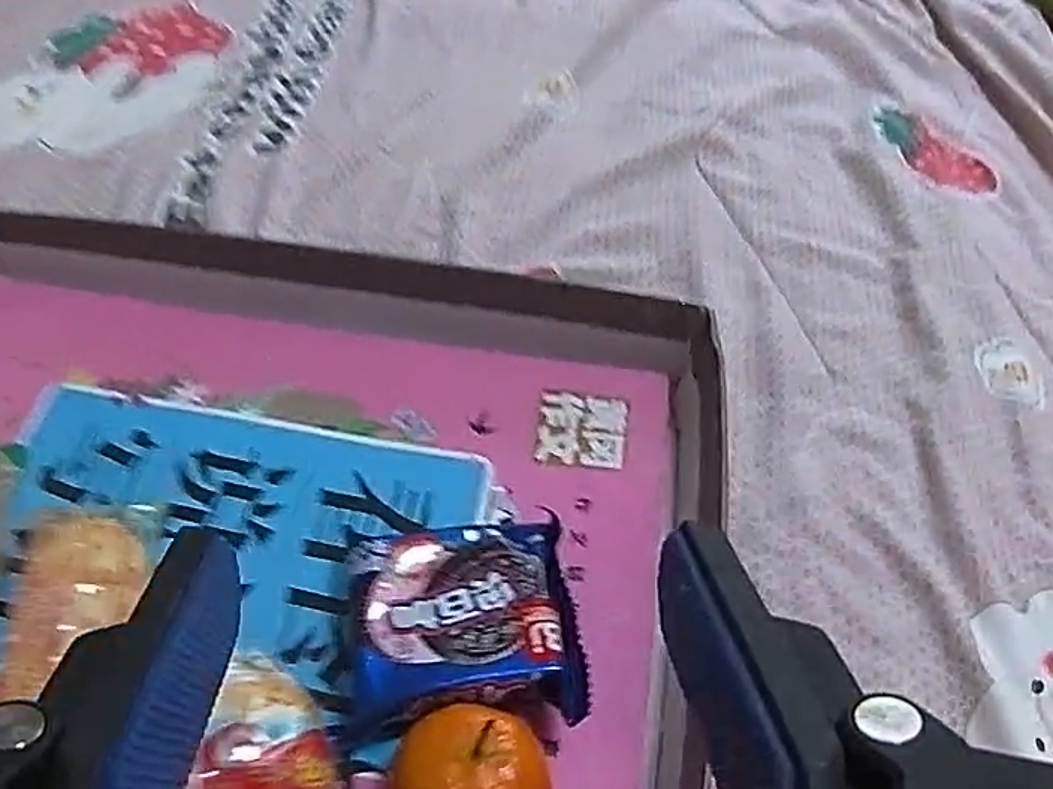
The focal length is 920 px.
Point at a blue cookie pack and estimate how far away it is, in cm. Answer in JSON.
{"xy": [467, 614], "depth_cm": 23.6}
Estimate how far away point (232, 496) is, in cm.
28.8
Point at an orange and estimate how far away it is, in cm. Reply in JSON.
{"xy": [467, 776], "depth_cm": 19.9}
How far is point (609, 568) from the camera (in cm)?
27.2
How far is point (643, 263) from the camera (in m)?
0.37
